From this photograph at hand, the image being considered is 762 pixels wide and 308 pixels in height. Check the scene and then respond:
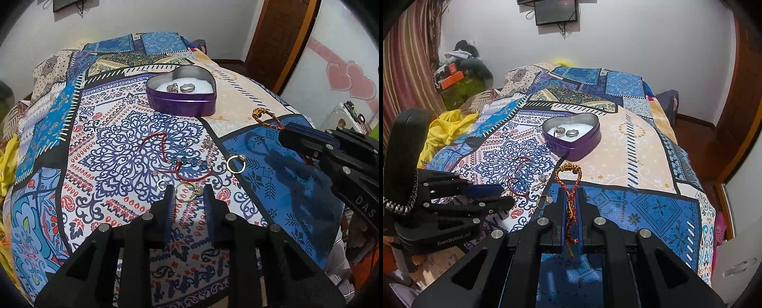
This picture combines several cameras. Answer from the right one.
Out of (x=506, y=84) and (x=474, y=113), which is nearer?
(x=506, y=84)

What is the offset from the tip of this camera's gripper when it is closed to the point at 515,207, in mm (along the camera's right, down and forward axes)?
(-65, 26, 35)

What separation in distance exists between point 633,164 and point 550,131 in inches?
5.78

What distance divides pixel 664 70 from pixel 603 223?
1.645m

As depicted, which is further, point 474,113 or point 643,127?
point 474,113

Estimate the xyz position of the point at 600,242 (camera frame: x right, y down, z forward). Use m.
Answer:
(0.017, 0.044, 0.065)

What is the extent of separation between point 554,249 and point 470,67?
1.843 m

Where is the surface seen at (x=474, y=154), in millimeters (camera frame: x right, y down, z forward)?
(-170, -5, 229)

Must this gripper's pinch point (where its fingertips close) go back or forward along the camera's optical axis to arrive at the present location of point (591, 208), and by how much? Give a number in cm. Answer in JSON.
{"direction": "back", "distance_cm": 3.7}

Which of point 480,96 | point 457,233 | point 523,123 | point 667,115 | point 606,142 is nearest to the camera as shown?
point 457,233

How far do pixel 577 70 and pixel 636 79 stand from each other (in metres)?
0.347

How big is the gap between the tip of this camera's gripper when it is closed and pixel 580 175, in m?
0.025

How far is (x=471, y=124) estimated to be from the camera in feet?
1.748

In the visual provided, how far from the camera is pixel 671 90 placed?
3.402 ft

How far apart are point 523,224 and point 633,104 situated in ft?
1.976

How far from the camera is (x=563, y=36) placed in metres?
1.051

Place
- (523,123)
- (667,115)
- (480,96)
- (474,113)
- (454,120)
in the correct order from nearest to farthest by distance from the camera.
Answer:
(523,123), (454,120), (474,113), (480,96), (667,115)

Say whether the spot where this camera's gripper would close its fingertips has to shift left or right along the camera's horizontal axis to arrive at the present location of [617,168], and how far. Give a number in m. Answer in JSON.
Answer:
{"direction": "right", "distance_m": 0.066}

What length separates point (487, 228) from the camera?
0.451 feet

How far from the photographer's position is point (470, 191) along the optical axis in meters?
0.144

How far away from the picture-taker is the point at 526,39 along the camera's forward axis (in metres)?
1.104

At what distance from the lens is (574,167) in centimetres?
14.6

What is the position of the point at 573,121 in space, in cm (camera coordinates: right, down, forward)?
(1.0, -6.5, 27.2)

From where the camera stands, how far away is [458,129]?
18.88 inches

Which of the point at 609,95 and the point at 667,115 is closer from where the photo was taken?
the point at 609,95

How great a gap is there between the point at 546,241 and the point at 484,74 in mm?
1913

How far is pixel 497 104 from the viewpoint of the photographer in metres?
0.584
